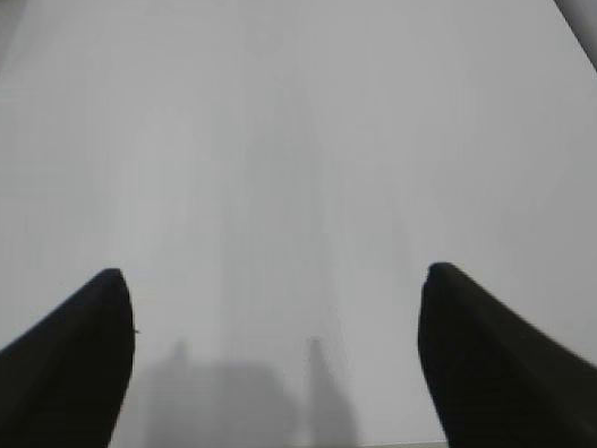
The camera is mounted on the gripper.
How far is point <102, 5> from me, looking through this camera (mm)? about 441 millimeters
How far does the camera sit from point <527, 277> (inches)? about 13.0 inches
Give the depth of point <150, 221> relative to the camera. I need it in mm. about 336 millimeters
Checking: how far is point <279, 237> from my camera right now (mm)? about 336 millimeters
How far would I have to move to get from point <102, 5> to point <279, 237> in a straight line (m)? about 0.259 meters
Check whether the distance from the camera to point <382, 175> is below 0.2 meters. nope
